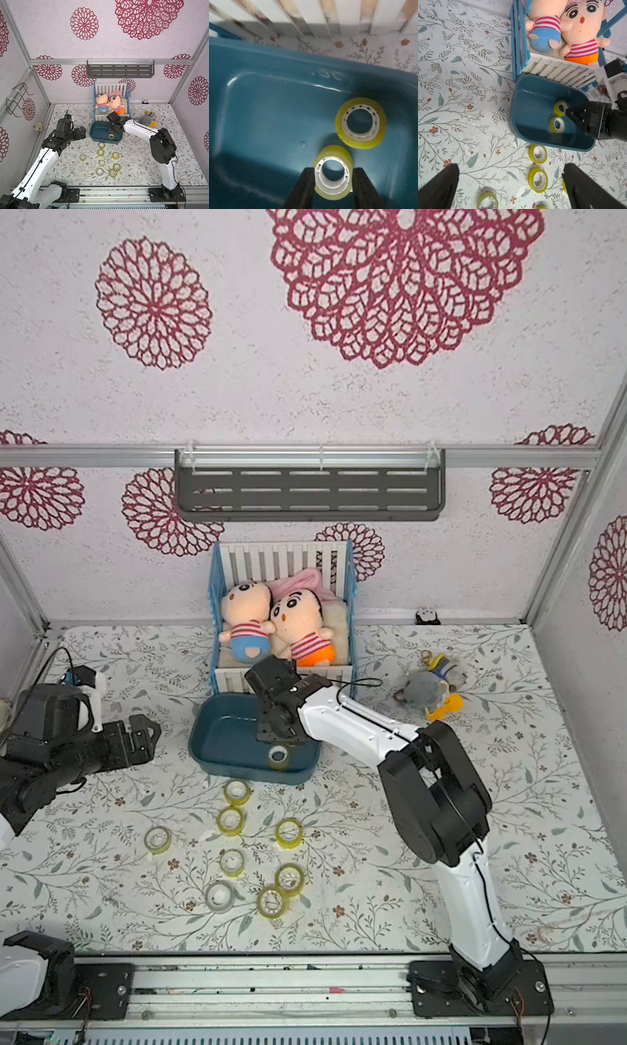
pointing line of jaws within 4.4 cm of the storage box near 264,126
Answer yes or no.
No.
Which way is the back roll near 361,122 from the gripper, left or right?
Right.
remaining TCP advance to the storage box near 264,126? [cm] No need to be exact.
7 cm.
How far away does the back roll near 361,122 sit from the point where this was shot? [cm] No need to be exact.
15 cm.
